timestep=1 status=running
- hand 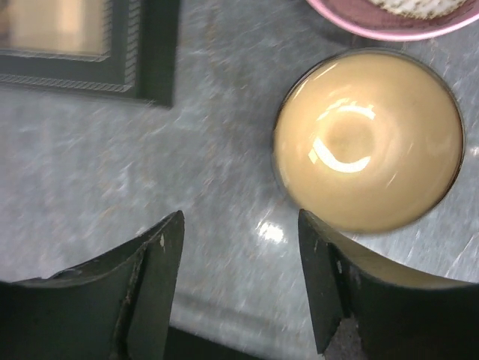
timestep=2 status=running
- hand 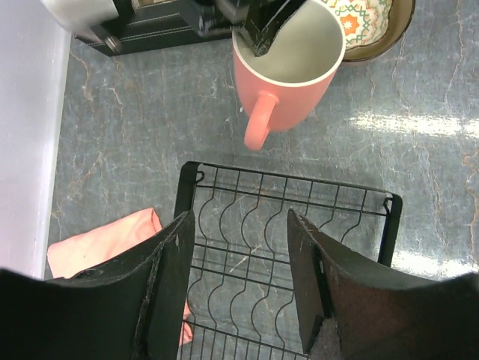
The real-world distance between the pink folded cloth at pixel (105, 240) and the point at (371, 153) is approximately 0.444 m.
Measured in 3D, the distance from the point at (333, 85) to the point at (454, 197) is 0.220 m.
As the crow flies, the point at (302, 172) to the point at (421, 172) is 0.160 m.
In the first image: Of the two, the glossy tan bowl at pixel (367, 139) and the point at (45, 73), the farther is the glossy tan bowl at pixel (367, 139).
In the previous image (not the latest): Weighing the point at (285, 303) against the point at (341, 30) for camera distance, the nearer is the point at (341, 30).
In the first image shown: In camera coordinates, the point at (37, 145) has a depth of 0.308 m.
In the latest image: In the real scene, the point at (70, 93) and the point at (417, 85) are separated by 0.579 m, point to point.
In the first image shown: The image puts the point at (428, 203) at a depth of 0.205 m.
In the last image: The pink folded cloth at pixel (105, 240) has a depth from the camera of 0.494 m.
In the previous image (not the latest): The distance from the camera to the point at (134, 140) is 0.293 m.
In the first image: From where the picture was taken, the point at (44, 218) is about 0.321 m away.
